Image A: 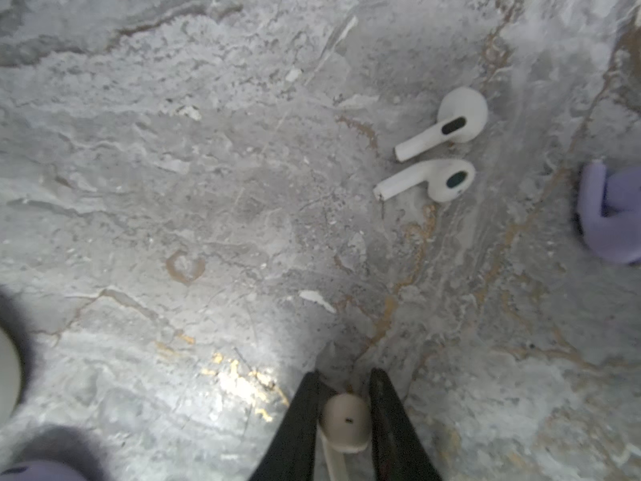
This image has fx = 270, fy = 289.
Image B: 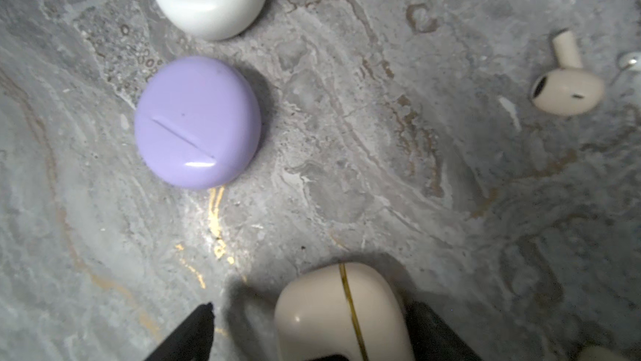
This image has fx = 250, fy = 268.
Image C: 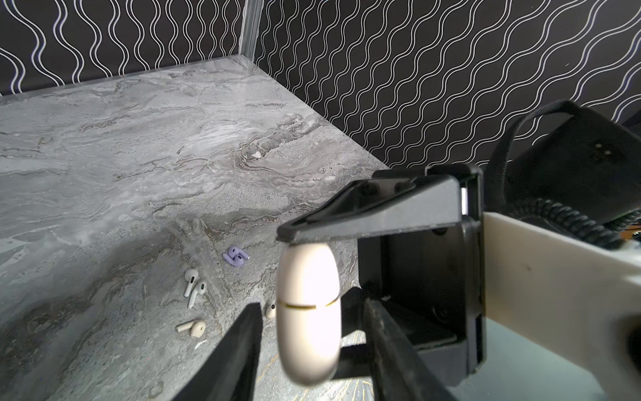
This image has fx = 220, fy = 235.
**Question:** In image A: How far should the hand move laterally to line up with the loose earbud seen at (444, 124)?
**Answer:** right 3.3 centimetres

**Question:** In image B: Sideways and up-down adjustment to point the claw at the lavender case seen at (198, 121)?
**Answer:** left 3.9 centimetres, up 6.4 centimetres

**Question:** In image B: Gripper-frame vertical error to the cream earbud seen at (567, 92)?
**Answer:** up 7.4 centimetres

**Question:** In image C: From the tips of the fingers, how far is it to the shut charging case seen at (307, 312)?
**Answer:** 2.7 centimetres

